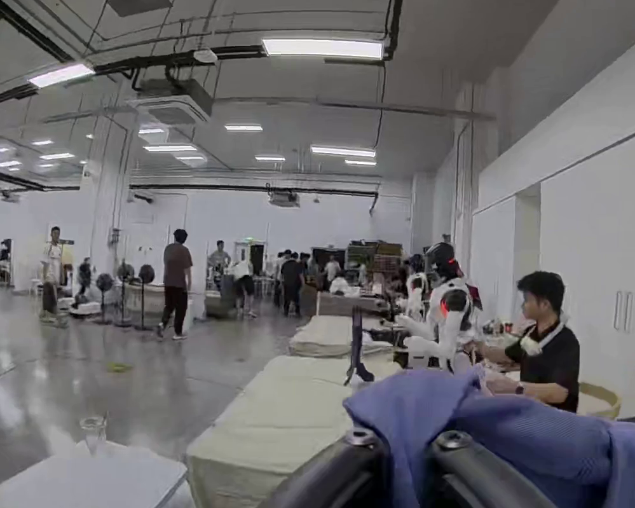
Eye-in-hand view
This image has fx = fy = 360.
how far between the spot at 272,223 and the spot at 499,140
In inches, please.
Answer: 187.5 in
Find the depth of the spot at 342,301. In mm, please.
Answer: 5671 mm
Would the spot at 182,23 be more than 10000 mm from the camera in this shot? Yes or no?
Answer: no
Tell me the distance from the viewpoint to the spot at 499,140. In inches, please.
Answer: 214.1 in
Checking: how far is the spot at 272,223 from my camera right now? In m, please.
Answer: 7.651 m
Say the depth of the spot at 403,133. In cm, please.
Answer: 716.3 cm
